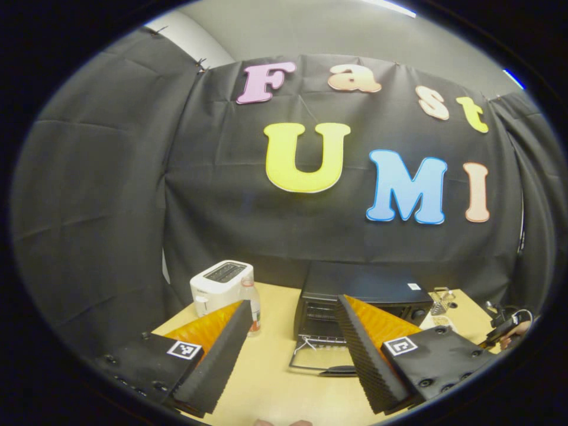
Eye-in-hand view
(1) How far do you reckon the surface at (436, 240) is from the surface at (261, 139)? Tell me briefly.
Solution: Close to 915 mm.
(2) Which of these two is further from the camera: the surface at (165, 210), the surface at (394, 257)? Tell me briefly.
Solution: The more distant is the surface at (165, 210).
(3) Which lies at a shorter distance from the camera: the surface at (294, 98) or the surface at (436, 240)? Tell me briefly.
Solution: Looks like the surface at (436, 240).
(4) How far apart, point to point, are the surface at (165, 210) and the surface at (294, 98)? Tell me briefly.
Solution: They're about 871 mm apart.
